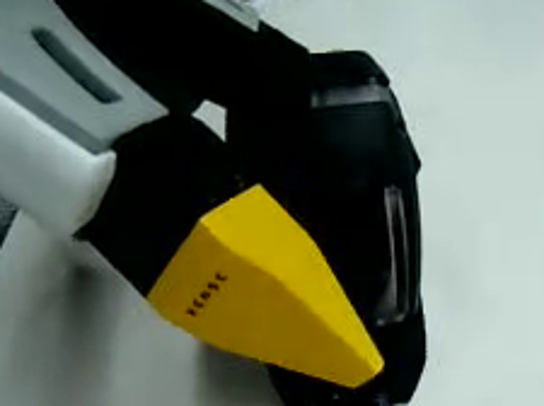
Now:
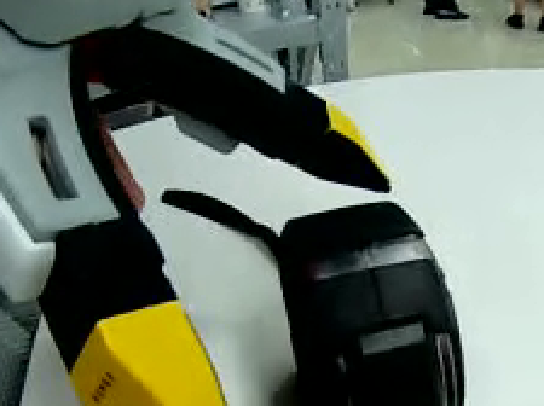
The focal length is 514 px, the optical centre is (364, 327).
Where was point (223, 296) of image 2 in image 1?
hidden
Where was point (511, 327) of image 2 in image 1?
[511, 228]
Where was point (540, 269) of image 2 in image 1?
out of view
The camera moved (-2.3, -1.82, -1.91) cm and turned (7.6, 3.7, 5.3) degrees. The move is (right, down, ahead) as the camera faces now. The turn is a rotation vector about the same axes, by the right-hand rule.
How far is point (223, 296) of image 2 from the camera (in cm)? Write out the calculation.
Same point in image 1: hidden, so can't triangulate
Depth ≈ 25.2 cm
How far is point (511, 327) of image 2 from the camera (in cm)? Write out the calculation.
Same point in image 1: (511, 228)
Lens distortion: too large to triangulate
Depth ≈ 23.0 cm
